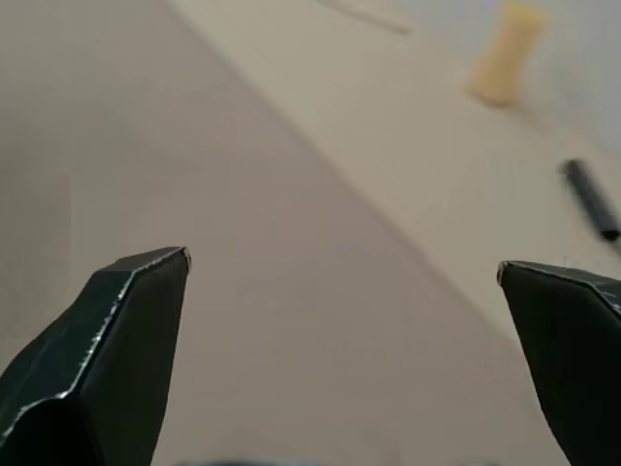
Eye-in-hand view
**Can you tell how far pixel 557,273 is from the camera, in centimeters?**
Estimated at 8.5 centimeters.

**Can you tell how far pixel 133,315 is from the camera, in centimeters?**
Estimated at 7.0 centimeters.

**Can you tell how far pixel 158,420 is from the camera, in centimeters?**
Estimated at 7.9 centimeters.

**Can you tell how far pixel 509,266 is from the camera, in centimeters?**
Estimated at 10.0 centimeters.

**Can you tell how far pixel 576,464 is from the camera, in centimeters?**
Estimated at 7.6 centimeters.

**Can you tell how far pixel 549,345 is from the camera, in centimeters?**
Estimated at 8.4 centimeters.

